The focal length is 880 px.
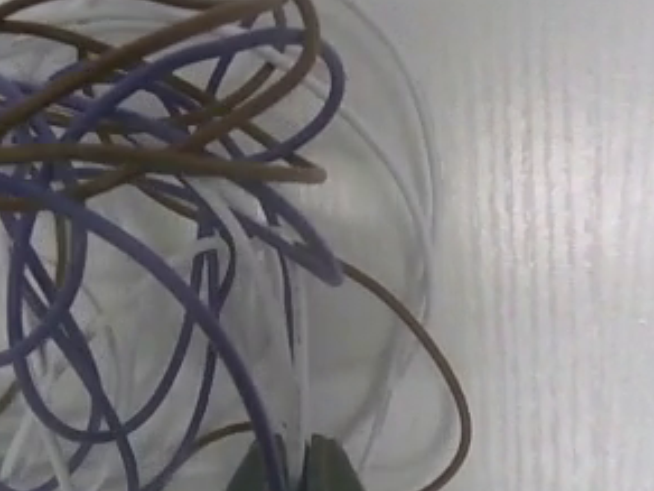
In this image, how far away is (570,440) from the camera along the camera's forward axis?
0.163 meters

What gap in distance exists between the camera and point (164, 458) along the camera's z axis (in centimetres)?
16.6

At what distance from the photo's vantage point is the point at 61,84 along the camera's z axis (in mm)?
155

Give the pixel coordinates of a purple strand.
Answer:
[171, 281]

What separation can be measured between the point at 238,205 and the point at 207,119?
0.016 metres

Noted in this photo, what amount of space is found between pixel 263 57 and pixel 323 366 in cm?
5.7

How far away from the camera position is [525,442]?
164 millimetres

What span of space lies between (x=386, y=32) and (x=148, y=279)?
0.201ft

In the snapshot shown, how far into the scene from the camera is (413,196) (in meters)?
0.162

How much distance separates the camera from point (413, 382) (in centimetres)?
16.4

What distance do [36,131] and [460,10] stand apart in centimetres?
7.8

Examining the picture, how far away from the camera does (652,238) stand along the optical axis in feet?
0.525

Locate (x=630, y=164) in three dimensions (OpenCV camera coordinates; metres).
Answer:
(0.054, -0.014, 0.159)

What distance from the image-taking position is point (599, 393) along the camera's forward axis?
0.532 ft

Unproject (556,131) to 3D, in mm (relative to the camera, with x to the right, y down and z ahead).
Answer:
(40, -20, 160)
